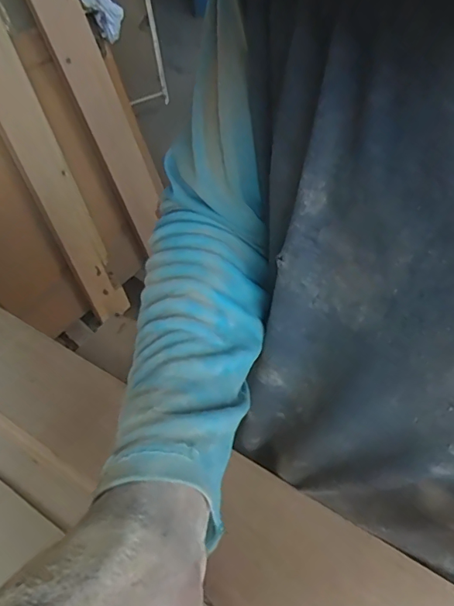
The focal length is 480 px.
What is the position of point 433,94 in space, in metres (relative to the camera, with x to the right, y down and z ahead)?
(0.070, -0.070, 0.162)

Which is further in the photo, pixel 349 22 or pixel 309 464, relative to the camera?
pixel 309 464

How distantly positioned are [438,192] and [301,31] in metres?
0.09

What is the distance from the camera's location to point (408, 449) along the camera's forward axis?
276mm

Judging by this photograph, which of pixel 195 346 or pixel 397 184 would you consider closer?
pixel 397 184

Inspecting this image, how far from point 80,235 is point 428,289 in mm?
1675

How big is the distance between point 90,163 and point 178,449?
1.74 meters

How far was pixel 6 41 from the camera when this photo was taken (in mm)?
1462

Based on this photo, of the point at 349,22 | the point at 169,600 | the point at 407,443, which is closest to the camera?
the point at 169,600

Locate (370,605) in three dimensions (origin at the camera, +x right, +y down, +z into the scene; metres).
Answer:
(0.106, 0.224, 0.342)

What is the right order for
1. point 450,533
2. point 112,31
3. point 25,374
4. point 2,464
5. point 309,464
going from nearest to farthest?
point 450,533 < point 309,464 < point 2,464 < point 25,374 < point 112,31

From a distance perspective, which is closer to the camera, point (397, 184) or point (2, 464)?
point (397, 184)

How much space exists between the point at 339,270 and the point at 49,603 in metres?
0.18

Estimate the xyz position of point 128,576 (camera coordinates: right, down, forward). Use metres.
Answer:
(-0.032, 0.088, 0.155)

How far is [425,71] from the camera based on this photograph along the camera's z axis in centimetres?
16.2

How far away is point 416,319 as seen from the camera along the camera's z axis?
0.22 m

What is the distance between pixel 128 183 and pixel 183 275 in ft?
5.52

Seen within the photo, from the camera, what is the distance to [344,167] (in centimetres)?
21.2

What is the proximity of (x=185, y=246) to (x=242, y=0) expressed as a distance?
135mm

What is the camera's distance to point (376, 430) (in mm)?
286

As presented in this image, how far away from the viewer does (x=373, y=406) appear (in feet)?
0.90

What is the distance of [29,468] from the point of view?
471mm

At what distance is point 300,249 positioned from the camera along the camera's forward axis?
25.2 centimetres
